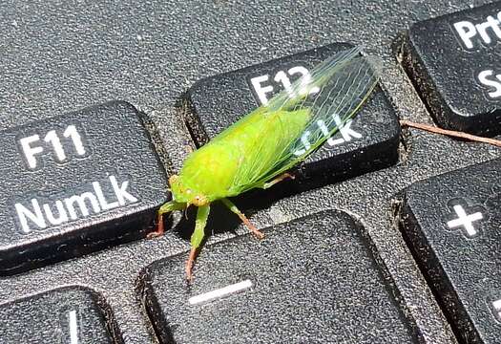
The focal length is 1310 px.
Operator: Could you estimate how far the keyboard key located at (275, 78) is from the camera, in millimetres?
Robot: 97 millimeters
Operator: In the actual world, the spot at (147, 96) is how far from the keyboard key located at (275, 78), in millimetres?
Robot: 10 millimeters
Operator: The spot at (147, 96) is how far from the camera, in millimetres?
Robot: 99 millimeters
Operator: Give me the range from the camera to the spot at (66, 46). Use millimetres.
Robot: 102 millimeters
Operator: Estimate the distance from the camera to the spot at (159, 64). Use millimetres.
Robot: 101 millimeters
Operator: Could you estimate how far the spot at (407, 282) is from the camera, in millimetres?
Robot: 92 millimeters
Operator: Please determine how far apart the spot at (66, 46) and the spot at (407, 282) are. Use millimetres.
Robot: 32 millimeters
